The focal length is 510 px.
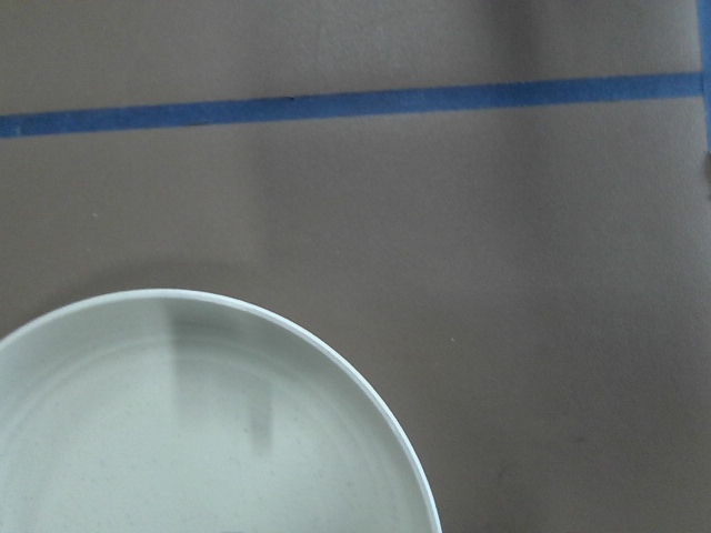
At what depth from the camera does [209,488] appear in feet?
0.674

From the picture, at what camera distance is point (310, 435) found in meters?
0.203

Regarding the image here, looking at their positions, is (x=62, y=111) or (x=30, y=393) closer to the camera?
(x=30, y=393)

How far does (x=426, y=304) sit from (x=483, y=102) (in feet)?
0.283

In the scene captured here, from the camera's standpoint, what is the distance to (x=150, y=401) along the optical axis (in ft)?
0.681

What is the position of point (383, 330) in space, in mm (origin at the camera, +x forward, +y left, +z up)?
(208, -11, -27)

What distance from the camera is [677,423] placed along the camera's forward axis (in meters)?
0.201

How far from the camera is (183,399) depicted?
20.7cm

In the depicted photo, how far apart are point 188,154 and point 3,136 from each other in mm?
82

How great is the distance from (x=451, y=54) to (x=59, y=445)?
0.225m

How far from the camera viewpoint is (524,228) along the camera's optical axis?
20.7cm

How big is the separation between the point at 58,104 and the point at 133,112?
34 mm

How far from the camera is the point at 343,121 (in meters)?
0.213

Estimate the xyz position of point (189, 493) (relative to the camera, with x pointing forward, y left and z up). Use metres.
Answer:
(0.206, 0.067, -0.092)

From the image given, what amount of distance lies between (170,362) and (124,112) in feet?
0.351

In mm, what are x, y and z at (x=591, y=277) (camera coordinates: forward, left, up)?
(205, -94, -5)

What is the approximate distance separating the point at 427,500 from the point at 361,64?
6.76 inches

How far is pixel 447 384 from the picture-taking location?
0.675ft

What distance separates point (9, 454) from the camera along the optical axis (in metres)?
0.202
